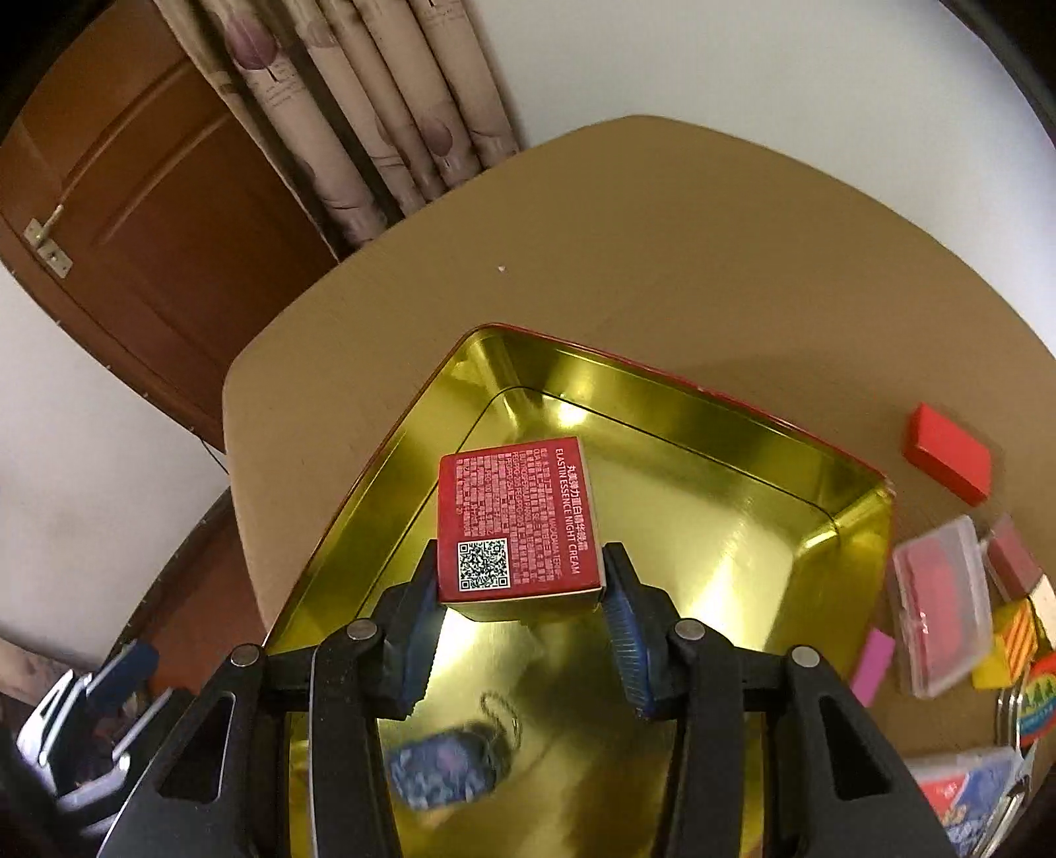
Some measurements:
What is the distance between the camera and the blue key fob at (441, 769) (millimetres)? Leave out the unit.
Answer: 111
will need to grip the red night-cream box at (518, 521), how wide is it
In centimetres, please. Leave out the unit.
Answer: 4.0
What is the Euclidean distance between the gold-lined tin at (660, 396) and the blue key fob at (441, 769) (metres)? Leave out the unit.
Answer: 0.160
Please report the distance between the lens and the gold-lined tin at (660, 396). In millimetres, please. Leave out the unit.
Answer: 140
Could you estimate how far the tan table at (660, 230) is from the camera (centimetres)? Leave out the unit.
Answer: 24.0
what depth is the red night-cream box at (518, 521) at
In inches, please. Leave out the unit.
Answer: 4.0
